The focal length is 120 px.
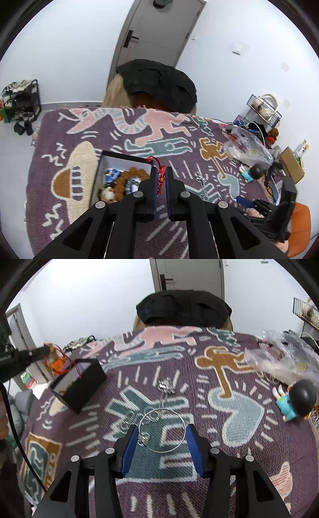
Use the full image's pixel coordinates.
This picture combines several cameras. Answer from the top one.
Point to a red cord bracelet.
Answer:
[160,179]

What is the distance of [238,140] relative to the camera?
1.576 feet

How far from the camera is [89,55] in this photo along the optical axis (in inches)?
38.88

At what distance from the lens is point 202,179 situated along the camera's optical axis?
1.042ft

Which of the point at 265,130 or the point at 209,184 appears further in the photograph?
the point at 265,130

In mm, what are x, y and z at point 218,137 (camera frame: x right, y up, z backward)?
(271, 4, -538)

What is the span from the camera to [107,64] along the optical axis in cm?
118.9

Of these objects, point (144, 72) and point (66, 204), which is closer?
point (66, 204)

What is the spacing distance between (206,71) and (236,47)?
1.469 ft

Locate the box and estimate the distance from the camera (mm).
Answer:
(99, 175), 194 mm

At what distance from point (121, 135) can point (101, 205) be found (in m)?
0.292

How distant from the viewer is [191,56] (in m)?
1.268

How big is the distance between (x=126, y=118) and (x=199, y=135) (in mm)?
293

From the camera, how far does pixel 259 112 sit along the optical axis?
0.627 metres

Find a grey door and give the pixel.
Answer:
(159, 29)

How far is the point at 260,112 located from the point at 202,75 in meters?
0.783

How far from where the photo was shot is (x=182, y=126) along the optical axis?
19.26 inches

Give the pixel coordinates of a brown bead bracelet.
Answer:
(127, 177)

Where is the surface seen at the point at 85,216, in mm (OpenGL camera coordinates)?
(-42, -44, -49)

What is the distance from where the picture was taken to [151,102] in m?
0.640

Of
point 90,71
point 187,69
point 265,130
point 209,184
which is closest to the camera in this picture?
point 209,184
